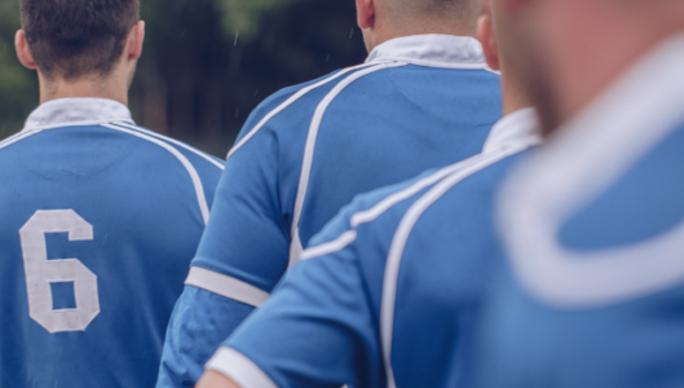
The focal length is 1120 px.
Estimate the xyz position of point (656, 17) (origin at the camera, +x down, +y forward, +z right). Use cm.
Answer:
(-13, 86, 23)

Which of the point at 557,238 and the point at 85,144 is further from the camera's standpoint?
the point at 85,144

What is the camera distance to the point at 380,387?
1.66m

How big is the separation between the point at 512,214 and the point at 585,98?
121mm

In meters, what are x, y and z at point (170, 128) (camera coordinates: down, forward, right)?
(-1.61, 27.40, -4.25)

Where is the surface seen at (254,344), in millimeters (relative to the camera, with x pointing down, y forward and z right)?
(205, 1522, -120)

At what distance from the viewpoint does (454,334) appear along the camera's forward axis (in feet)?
5.26

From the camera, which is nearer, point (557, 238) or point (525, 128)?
point (557, 238)

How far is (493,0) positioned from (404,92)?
75 cm

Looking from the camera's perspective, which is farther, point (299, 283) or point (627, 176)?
point (299, 283)

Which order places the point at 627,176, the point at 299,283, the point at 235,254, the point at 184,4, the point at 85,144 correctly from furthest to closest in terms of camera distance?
the point at 184,4, the point at 85,144, the point at 235,254, the point at 299,283, the point at 627,176

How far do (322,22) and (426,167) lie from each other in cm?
2219

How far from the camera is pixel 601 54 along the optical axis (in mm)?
881

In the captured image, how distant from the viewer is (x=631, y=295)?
2.50ft

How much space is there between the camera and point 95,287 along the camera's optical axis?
2.75m

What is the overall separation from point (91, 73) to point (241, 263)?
3.16 ft

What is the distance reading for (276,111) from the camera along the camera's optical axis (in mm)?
2366

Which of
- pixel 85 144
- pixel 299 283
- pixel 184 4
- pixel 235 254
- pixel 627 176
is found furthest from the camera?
pixel 184 4

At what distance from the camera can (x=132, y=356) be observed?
277cm

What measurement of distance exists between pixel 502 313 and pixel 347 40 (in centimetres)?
2369

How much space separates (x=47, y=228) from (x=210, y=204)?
431 millimetres

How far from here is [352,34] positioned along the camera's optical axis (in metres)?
24.3

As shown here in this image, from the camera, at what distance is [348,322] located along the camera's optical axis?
1.56m
